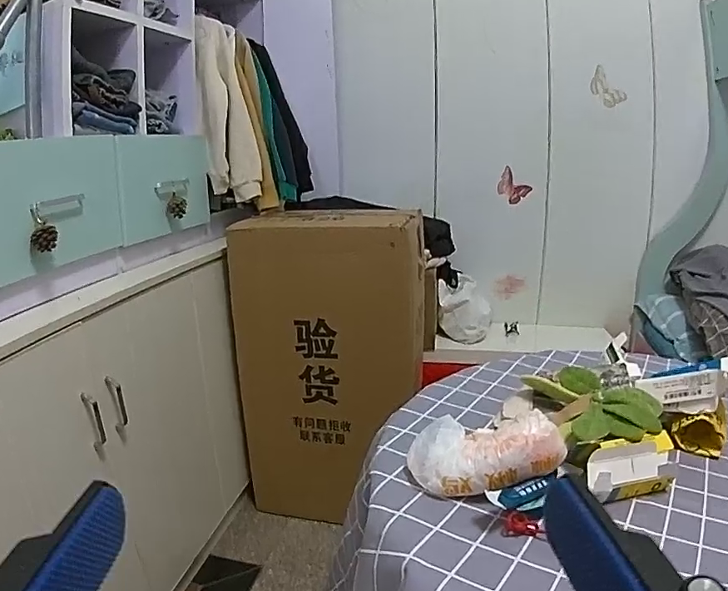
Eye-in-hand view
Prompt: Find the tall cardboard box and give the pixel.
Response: (329, 357)

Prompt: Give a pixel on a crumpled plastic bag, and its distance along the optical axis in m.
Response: (482, 453), 0.379 m

